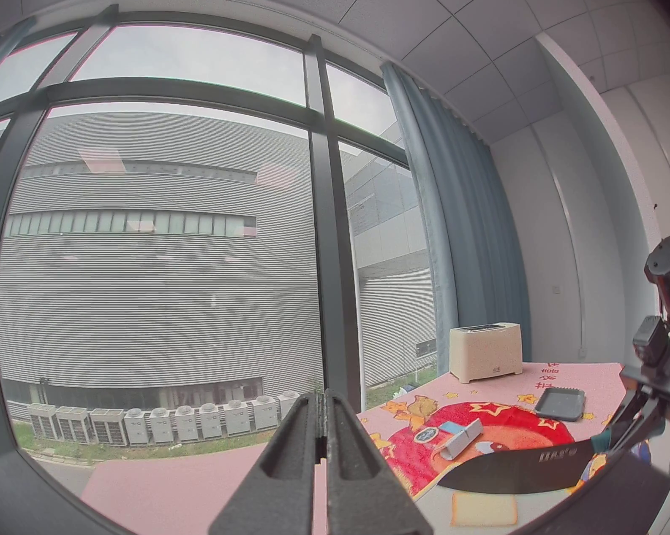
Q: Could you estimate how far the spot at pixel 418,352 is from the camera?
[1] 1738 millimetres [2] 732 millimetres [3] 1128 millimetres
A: 3
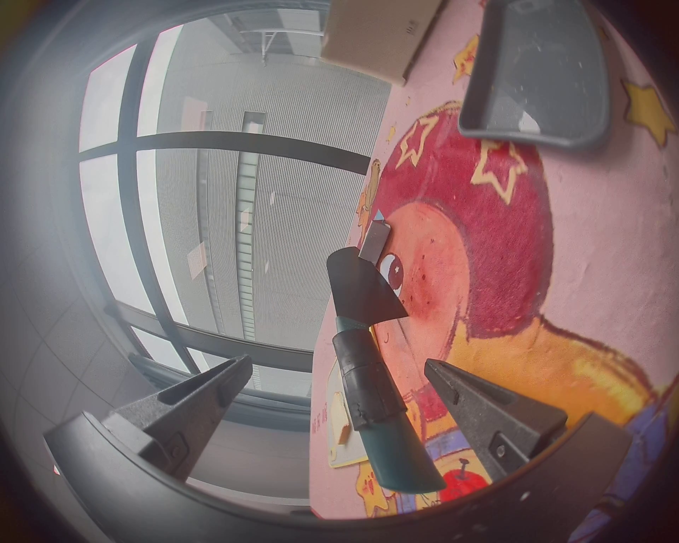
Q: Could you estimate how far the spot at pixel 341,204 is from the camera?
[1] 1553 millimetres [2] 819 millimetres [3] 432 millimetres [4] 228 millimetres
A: 2
